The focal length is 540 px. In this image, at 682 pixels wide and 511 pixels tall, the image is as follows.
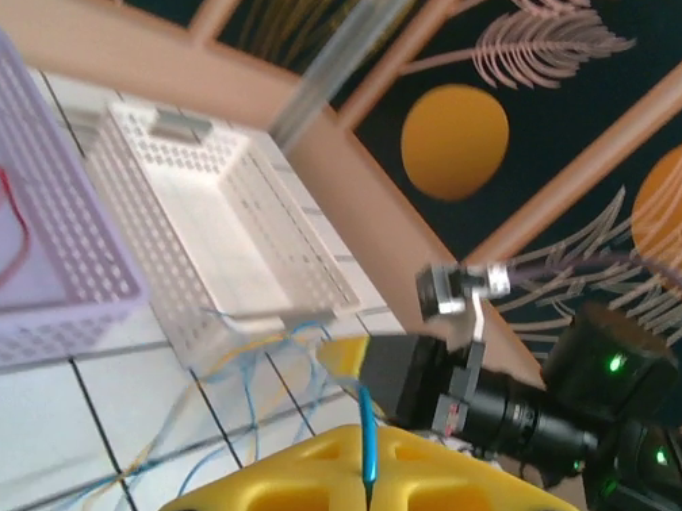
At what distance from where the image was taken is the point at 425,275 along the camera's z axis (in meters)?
0.410

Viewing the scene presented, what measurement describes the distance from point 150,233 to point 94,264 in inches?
3.04

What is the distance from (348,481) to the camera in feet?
0.234

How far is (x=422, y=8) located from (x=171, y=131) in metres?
0.476

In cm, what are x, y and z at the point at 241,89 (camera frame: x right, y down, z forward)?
(-16.3, -27.2, 88.3)

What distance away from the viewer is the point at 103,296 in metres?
0.428

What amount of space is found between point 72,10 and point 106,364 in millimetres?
437

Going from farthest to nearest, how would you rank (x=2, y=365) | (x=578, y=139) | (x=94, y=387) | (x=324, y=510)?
(x=578, y=139) > (x=94, y=387) > (x=2, y=365) > (x=324, y=510)

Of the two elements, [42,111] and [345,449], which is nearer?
[345,449]

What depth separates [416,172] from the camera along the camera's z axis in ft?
2.850

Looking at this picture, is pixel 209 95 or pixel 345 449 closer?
pixel 345 449

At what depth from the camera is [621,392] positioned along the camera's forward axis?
333mm

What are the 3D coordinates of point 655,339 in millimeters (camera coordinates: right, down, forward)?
(208, 56, 346)

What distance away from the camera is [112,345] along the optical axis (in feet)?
1.491

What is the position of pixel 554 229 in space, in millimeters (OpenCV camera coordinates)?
(301, -37, 747)

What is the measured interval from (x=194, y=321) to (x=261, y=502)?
0.415 metres

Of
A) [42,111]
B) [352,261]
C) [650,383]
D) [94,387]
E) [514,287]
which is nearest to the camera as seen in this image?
[650,383]

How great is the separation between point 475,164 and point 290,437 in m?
0.502

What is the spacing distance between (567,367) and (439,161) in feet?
1.796

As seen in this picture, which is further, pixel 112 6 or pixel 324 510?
pixel 112 6

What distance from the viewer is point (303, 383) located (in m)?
0.577

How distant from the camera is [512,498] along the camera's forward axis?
6.7 centimetres

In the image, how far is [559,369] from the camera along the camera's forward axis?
13.87 inches
